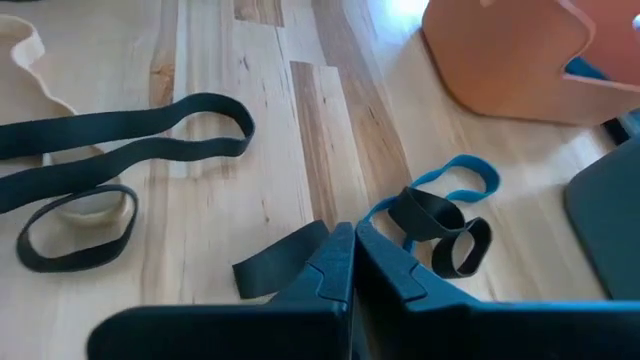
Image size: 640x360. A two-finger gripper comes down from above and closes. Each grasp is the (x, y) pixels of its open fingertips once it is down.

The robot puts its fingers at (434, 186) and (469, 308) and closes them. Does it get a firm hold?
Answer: Yes

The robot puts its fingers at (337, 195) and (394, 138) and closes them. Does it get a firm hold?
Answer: No

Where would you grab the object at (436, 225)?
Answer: [[394, 182], [478, 278]]

